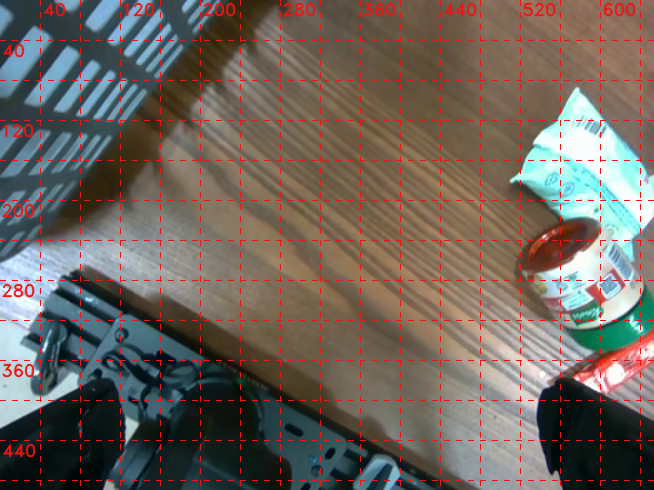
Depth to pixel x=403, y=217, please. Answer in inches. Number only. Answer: 13.8
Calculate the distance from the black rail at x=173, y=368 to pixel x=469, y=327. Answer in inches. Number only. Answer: 9.3
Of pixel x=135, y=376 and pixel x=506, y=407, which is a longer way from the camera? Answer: pixel x=506, y=407
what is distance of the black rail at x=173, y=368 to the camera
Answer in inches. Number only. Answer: 12.8
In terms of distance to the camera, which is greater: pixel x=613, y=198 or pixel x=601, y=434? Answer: pixel x=613, y=198
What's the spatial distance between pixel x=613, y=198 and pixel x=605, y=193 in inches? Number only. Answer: 0.3
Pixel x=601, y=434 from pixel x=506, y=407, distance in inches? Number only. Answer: 13.2
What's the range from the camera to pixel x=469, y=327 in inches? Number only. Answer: 14.4
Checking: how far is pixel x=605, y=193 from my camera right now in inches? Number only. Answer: 12.9
